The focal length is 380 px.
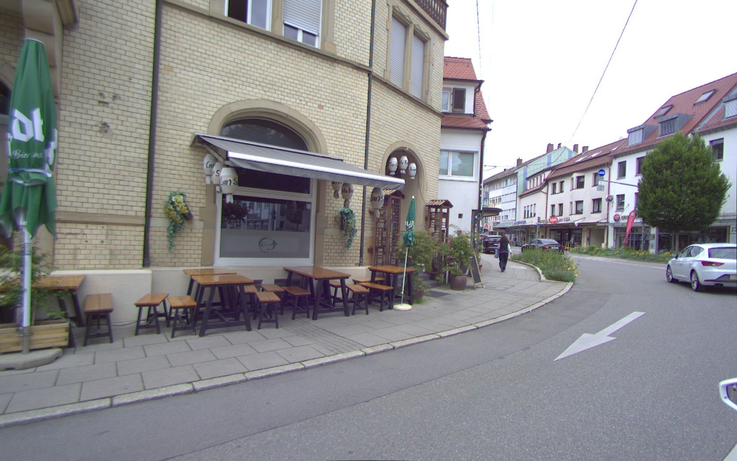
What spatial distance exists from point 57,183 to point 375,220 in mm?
6319

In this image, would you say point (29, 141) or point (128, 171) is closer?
point (29, 141)

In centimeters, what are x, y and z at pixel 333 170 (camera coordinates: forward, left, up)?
(575, 57, 92)

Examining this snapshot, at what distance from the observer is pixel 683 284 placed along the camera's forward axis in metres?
12.4

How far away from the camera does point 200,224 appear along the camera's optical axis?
7.16m

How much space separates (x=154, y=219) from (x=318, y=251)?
3.28 m

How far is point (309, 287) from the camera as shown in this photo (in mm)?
8414

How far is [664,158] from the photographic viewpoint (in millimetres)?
26415

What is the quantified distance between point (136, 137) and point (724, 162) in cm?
3772

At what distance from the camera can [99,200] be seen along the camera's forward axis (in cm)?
595

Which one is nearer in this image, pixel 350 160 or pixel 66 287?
pixel 66 287

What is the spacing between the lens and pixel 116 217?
6.07 m

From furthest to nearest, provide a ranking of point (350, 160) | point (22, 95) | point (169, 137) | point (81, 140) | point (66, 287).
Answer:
point (350, 160), point (169, 137), point (81, 140), point (66, 287), point (22, 95)

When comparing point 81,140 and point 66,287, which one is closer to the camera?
point 66,287

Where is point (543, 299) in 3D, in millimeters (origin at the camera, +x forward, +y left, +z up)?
(9627, -4396, -1605)

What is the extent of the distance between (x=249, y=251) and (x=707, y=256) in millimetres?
12674

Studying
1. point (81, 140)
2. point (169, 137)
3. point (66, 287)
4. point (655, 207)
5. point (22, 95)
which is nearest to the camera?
point (22, 95)

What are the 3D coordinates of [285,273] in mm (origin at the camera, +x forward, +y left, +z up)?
(7957, 1810, -814)

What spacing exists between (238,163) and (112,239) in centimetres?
281

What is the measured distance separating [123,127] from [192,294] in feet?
9.65

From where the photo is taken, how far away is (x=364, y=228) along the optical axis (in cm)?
944

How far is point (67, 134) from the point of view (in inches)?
225

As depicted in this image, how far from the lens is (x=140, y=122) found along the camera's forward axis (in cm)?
623
